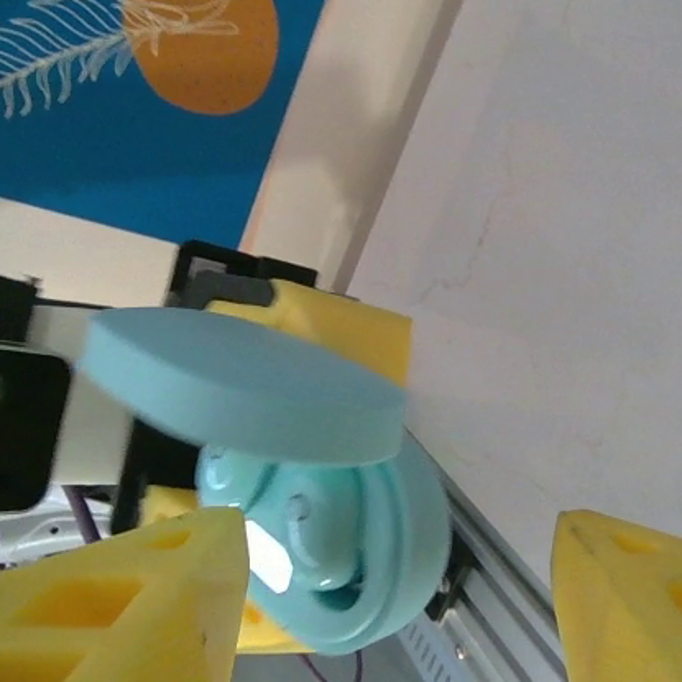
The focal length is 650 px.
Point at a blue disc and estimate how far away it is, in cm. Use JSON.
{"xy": [239, 385], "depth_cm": 8.3}
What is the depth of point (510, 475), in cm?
50.8
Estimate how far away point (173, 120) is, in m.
0.681
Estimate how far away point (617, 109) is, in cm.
49.8
